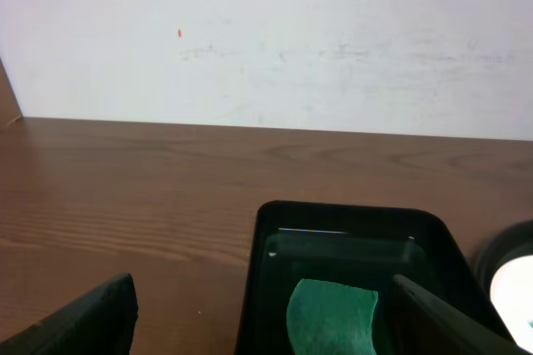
Query: Give the straight-line distance between the sponge at (330, 316) and the tool tip.
Result: 159 millimetres.
